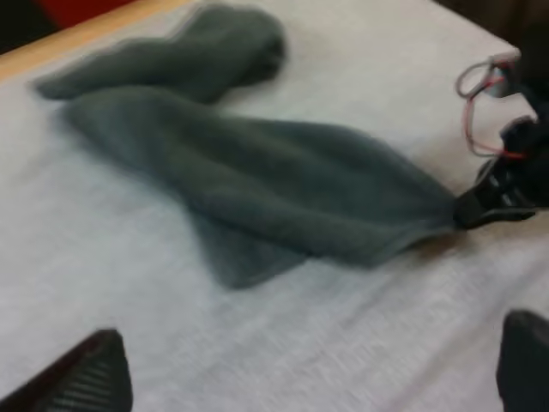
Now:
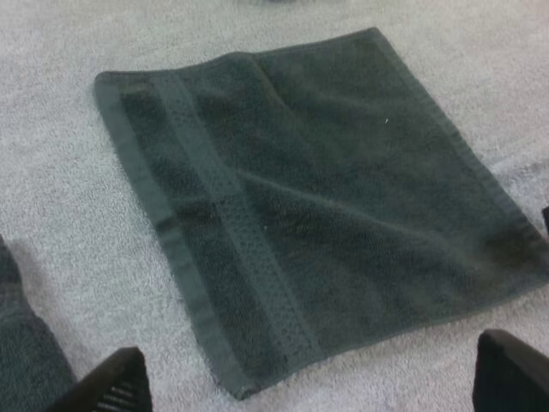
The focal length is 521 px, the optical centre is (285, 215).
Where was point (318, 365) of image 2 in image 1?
out of view
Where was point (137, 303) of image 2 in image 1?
out of view
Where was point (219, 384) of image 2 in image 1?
out of view
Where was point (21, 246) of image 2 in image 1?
out of view
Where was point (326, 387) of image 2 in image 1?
out of view
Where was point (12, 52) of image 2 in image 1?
out of view
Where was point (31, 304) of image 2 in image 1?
out of view
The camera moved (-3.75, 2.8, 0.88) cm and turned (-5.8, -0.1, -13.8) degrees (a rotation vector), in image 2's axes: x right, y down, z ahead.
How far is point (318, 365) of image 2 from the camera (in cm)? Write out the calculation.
Same point in image 1: out of view, so can't triangulate
Estimated depth ≈ 35.0 cm
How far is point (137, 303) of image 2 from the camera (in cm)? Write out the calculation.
Same point in image 1: out of view, so can't triangulate
Estimated depth ≈ 34.6 cm
